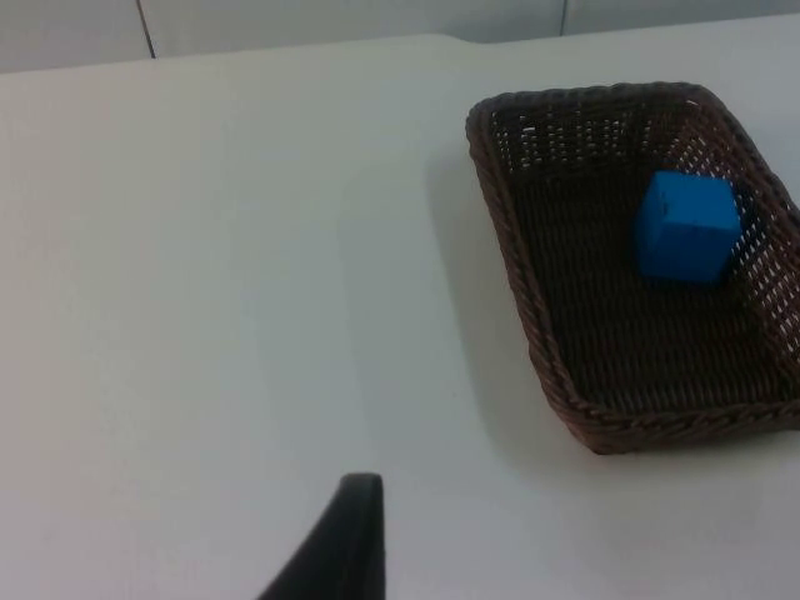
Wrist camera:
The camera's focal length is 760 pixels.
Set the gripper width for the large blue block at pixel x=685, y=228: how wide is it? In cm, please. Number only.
7.3
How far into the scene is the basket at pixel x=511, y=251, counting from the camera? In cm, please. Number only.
45.8
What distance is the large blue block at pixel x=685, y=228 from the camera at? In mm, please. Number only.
484
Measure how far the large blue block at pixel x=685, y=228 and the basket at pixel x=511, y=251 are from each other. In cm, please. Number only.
11.6
